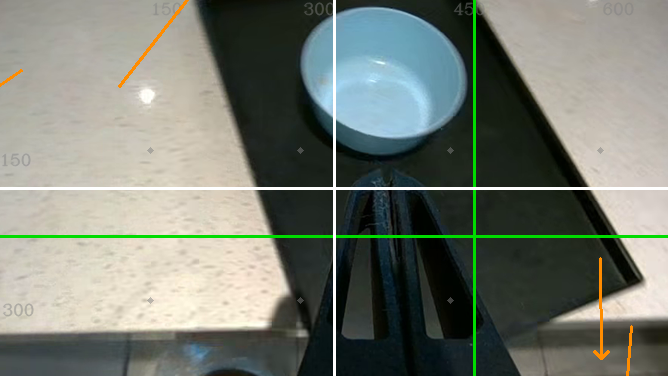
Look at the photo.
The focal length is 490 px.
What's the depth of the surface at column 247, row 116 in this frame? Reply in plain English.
It's 15.2 inches away.
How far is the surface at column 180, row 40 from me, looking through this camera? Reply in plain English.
16.6 inches, roughly.
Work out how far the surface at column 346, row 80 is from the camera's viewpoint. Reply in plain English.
Roughly 16.2 inches.
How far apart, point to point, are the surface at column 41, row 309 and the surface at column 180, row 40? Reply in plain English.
That's roughly 9.3 inches.
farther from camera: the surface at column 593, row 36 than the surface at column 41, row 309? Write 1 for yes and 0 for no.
1
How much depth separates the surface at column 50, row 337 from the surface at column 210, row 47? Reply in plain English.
About 3.5 inches further away.
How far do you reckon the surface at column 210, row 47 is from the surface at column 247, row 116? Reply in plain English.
Just about 2.7 inches.
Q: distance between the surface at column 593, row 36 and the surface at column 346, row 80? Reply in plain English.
approx 10.4 inches
